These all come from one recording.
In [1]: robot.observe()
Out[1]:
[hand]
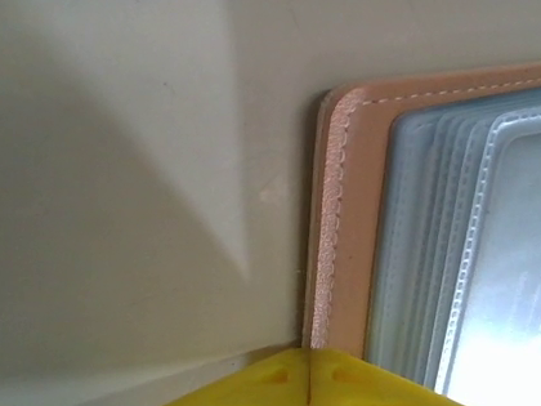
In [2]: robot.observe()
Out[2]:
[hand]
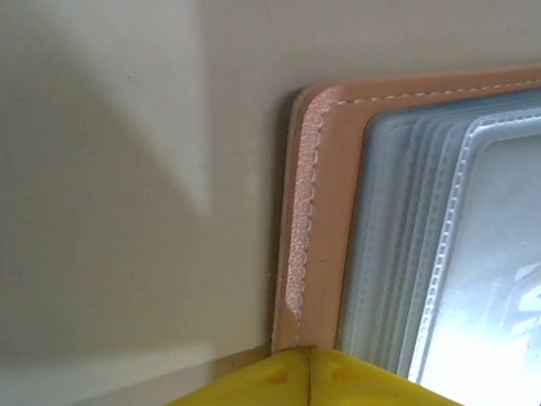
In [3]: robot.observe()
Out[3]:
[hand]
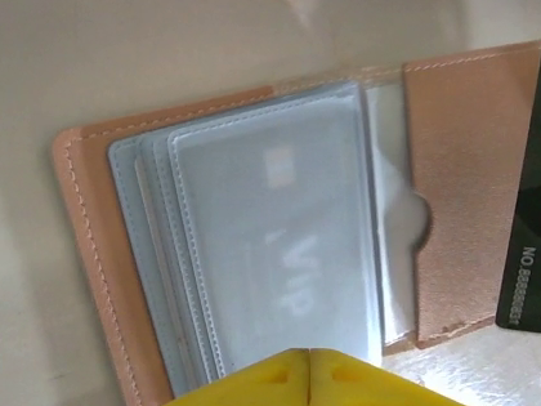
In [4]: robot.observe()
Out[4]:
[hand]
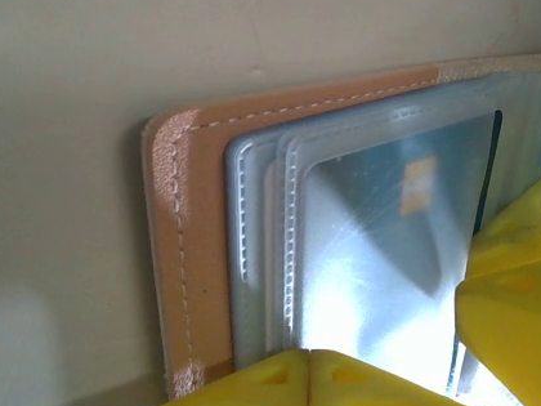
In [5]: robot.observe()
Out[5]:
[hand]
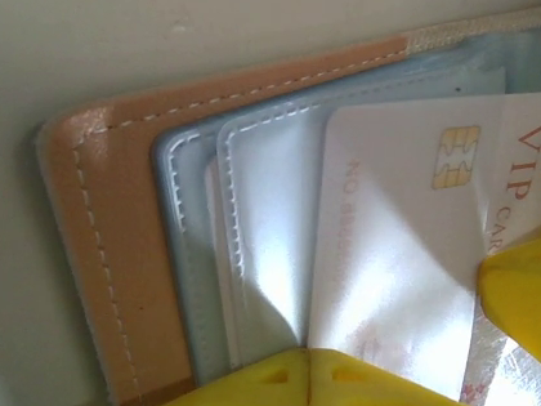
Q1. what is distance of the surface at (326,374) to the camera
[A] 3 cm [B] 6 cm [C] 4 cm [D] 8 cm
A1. D

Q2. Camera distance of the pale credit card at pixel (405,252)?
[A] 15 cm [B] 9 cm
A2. B

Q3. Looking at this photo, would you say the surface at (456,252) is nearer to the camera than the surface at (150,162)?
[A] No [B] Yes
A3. A

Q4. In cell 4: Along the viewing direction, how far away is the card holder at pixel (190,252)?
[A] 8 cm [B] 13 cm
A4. A

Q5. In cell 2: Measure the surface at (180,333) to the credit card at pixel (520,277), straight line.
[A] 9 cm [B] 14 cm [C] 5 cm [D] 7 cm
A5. D

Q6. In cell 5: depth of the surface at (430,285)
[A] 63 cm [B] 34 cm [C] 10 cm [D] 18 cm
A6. C

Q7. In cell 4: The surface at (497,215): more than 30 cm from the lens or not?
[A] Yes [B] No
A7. B

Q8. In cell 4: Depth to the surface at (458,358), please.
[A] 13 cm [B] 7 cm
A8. A

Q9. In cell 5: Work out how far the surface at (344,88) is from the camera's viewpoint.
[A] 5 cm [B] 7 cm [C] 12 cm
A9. B

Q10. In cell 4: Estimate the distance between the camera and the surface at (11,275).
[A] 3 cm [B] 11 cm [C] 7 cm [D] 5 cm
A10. C

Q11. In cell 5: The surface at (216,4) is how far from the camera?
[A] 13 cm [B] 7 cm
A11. B

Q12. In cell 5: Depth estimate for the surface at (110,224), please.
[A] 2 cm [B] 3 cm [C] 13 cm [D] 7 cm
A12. D

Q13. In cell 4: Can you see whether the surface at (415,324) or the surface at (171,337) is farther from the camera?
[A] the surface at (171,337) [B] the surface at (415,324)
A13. B

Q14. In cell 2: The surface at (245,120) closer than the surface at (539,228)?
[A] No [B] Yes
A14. B

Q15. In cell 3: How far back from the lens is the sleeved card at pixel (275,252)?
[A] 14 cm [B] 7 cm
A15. A

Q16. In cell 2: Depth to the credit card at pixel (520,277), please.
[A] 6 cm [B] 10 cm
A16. B

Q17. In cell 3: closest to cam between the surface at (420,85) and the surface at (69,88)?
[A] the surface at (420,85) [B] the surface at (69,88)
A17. B

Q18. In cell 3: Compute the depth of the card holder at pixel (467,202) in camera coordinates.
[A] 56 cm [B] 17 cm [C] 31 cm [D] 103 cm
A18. B

